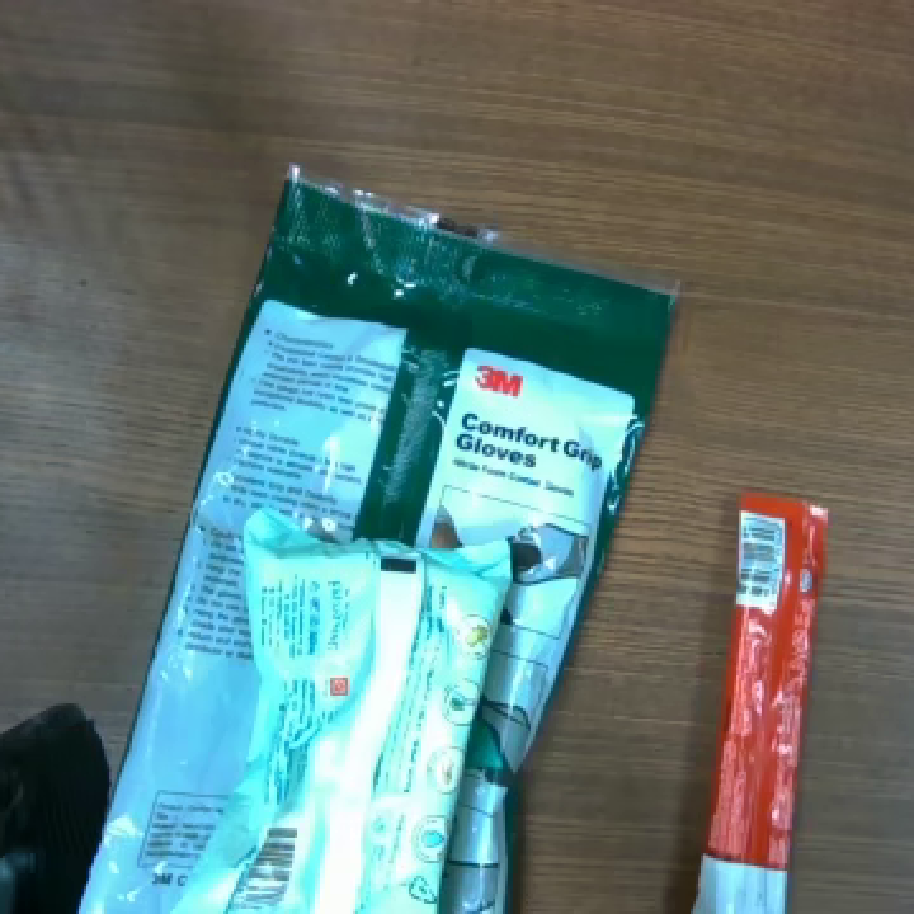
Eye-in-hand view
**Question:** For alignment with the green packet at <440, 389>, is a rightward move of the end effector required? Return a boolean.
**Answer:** False

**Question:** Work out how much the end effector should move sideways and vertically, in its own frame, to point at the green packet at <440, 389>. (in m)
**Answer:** It's 0.031 meters left and 0.027 meters down in the gripper's frame.

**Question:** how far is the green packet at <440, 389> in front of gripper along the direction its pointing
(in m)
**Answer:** 0.183 meters from the fingertips.

